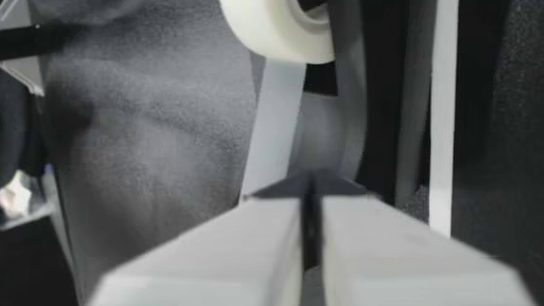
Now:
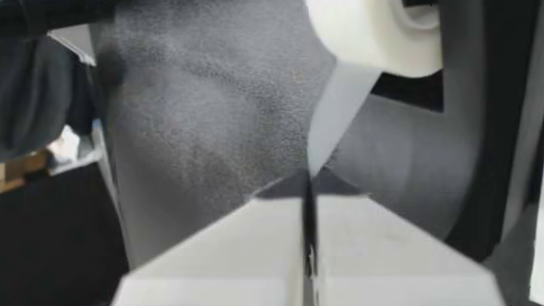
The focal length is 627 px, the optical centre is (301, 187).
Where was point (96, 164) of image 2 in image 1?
[48, 218]
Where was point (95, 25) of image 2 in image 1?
[44, 56]
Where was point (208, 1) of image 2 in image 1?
[148, 26]
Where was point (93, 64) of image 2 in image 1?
[42, 94]
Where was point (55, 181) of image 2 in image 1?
[5, 236]
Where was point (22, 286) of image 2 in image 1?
out of view
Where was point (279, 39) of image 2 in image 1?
[210, 56]
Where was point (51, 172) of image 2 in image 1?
[1, 227]
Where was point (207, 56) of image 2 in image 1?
[148, 77]
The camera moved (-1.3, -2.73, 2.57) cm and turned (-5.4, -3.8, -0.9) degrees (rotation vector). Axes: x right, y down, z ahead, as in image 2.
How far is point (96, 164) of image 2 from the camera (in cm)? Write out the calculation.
Match in image 1: (48, 218)
Lens distortion: small
With the camera's turn undone = (48, 218) rotated by (5.4, 3.8, 0.9) degrees = (95, 155)
Shift in y = 155 - 164 = -9 px, too small to triangulate
Depth by eye ≈ 177.9 cm
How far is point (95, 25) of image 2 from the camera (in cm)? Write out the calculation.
Match in image 1: (44, 56)
Lens distortion: small
With the camera's turn undone = (44, 56) rotated by (5.4, 3.8, 0.9) degrees = (88, -7)
Shift in y = -7 - 25 = -32 px
Pixels from centre = -7 - 187 = -194 px
Depth = (focal length · move down - pixels from centre · move ahead) / shift = (627 · (-2.73) - (-194) · 2.57) / (-32) = (-1711.71 - (-498.58)) / (-32) = -1213.13 / (-32) = 37.9 cm
